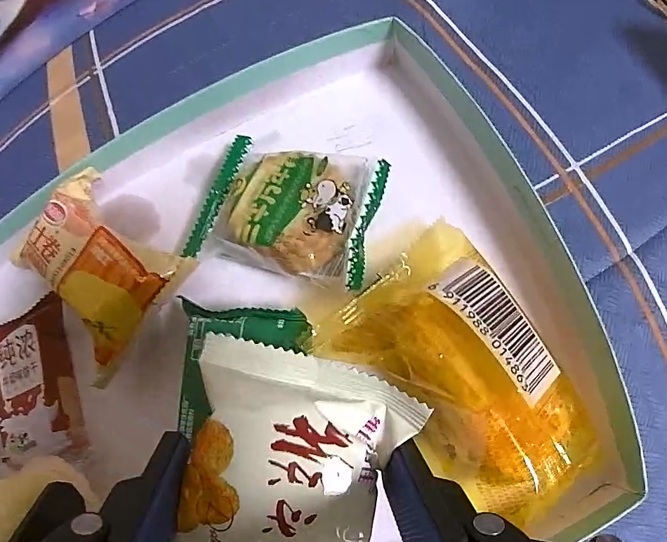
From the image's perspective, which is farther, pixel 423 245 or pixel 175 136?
pixel 175 136

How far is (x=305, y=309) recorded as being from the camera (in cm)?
17.0

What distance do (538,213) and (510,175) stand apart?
2.0 centimetres

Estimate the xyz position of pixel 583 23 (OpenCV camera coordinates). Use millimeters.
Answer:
(165, -164, 211)

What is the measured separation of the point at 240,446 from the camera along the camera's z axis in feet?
0.309

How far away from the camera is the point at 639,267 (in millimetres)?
166

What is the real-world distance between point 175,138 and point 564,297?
192 mm

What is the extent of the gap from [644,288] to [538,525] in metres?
0.114

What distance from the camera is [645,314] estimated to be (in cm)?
15.9

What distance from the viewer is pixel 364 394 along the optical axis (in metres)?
0.104

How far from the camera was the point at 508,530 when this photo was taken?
0.070 meters

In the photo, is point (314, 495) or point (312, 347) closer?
point (314, 495)

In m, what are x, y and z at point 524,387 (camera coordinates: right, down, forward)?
(0.057, 0.033, 0.116)

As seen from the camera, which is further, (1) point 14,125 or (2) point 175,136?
(1) point 14,125

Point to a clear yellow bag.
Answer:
[465, 387]

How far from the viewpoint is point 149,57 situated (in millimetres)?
246

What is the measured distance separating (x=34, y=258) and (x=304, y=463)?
0.157m

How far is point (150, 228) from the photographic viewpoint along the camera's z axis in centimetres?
20.2
